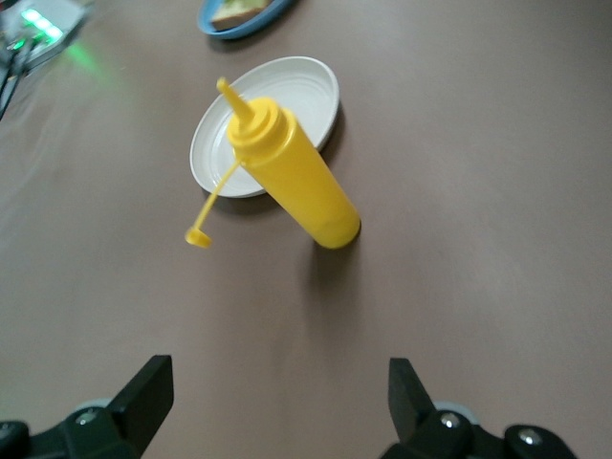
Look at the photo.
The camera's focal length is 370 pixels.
Question: fingertips to the yellow bottle @ (292,177), forward component along the tool axis only? Use cm. Number only.
Answer: 8.1

Question: What's the planar correction from the current tool axis to the yellow bottle @ (292,177)? Use cm.
Answer: right 0.1 / up 8.5

